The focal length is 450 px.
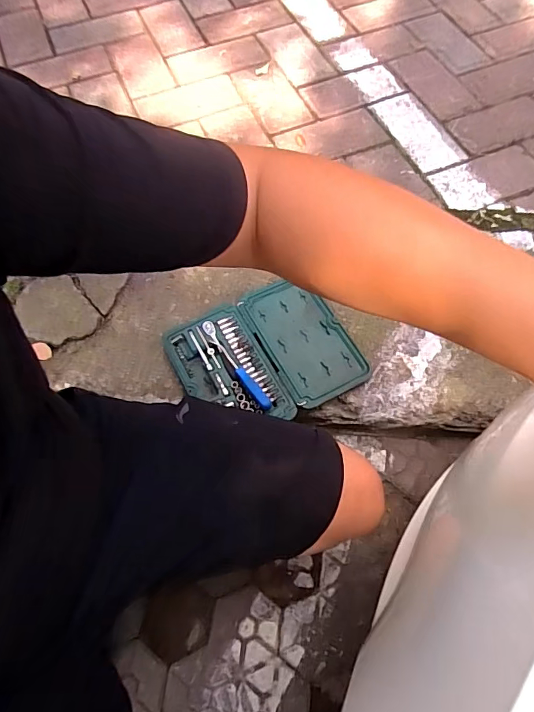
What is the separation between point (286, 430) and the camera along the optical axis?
638mm

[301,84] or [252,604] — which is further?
[301,84]

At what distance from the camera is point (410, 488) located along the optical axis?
0.90 meters

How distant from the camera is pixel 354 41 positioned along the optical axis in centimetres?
138.0

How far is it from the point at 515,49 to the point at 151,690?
1881mm

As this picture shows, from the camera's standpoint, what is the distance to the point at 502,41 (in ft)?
4.61

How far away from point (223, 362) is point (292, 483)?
376 mm

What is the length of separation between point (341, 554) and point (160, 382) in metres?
0.48

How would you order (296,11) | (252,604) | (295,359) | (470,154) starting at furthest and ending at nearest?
(296,11)
(470,154)
(295,359)
(252,604)

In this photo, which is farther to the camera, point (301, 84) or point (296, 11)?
point (296, 11)

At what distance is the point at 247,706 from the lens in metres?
0.74

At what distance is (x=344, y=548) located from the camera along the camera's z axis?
2.781 ft

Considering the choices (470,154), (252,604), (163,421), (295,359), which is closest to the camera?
(163,421)

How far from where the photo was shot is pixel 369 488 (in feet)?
2.06

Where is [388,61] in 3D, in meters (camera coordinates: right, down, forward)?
(0.361, -0.874, 1.331)

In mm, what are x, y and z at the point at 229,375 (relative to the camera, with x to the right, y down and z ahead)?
(-75, 40, 892)

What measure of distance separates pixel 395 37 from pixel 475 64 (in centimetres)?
26.1

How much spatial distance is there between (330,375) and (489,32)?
1314 millimetres

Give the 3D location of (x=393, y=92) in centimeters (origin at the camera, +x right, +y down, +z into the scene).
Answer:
(36.1, -75.4, 128.1)

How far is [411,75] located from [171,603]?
1496mm

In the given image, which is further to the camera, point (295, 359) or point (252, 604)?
point (295, 359)

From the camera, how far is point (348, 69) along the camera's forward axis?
1.33 meters

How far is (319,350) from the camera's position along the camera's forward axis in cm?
93.0
